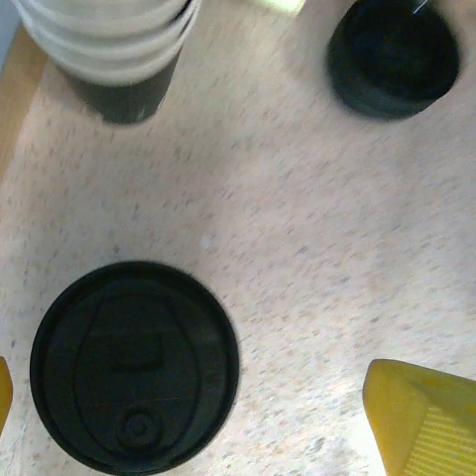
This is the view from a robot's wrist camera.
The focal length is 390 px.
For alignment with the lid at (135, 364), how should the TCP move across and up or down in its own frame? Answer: 0.8 inches left, 1.6 inches down
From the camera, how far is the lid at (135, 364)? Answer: ~6.0 inches
